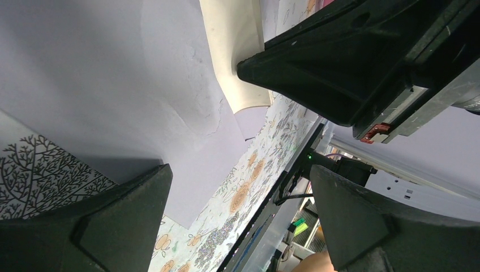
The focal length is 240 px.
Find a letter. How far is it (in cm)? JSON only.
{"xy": [235, 51], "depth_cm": 15.2}
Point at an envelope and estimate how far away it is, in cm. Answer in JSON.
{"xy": [113, 85], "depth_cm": 10.0}
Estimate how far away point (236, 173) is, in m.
0.256
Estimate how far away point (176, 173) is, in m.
0.165
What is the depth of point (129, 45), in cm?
9.9
